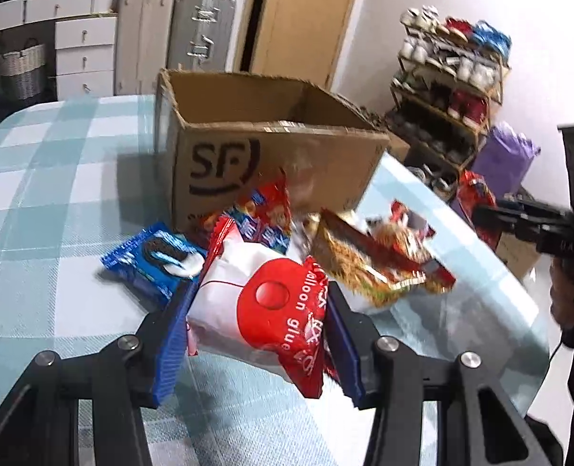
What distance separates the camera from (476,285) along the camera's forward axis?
368 mm

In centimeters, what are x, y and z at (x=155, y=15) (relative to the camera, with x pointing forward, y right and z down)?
(125.5, -75.4, -128.7)

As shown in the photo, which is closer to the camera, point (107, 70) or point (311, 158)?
point (311, 158)

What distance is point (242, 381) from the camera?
20.7cm

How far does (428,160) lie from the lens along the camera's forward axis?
1.913 metres

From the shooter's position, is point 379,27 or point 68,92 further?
point 379,27

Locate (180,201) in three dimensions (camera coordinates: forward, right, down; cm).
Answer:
(27.2, -10.3, -3.0)

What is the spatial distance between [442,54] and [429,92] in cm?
31.2

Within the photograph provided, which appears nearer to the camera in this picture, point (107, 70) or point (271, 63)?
point (107, 70)

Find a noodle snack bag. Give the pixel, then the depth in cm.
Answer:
[367, 259], 22.7 cm

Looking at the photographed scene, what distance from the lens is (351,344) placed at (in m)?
0.078

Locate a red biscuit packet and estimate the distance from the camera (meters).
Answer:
[262,208], 0.263 meters

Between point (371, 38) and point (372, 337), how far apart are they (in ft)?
10.637

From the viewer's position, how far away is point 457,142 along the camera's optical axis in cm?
175.8

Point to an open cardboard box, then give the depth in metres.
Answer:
(267,150), 0.271 metres

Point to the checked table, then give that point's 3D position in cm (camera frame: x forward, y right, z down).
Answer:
[28,208], at (25.4, -31.2, -2.4)

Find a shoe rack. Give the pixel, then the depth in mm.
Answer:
(448, 93), 1676 mm

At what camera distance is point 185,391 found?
7.26 inches

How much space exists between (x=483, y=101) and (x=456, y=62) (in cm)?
30.5

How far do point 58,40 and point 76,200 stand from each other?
1797 mm

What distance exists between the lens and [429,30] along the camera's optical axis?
1490 millimetres

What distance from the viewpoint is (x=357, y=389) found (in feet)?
0.216

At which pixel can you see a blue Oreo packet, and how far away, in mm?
(153, 259), 228 mm
